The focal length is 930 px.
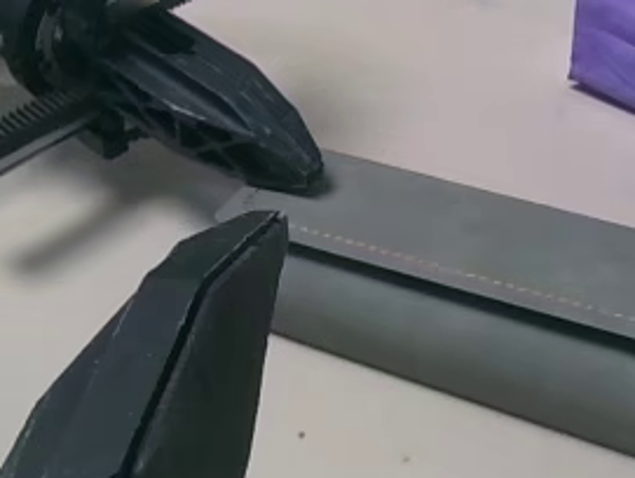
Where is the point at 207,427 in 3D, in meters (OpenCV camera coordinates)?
(-0.011, 0.019, 0.099)

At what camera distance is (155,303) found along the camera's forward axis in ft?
0.332

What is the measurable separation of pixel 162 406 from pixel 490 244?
0.165 metres

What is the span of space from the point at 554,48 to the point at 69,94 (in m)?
0.205

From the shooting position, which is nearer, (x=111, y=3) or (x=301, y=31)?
(x=111, y=3)

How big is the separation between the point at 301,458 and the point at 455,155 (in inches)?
5.36

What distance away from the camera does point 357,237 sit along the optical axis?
0.250m

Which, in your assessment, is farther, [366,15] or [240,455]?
[366,15]

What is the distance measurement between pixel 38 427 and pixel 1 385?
178 mm

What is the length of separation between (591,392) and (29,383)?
14.4cm

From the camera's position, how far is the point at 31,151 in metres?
0.278

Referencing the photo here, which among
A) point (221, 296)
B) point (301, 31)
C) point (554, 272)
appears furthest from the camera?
point (301, 31)

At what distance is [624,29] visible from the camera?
32.1 centimetres

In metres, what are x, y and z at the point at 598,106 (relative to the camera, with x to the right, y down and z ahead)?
(0.108, -0.051, 0.346)

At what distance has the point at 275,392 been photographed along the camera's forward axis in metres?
0.246

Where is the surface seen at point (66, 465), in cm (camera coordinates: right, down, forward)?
(-2.1, 1.9, 8.2)

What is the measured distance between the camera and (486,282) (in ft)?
0.758

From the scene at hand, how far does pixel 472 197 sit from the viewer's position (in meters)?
0.258

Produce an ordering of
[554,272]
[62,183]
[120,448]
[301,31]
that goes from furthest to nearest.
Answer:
[301,31], [62,183], [554,272], [120,448]

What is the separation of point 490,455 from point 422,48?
21.2cm

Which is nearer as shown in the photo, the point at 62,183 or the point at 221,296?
the point at 221,296

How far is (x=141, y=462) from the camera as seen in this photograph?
83 millimetres

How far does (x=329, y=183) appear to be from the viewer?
0.268 meters
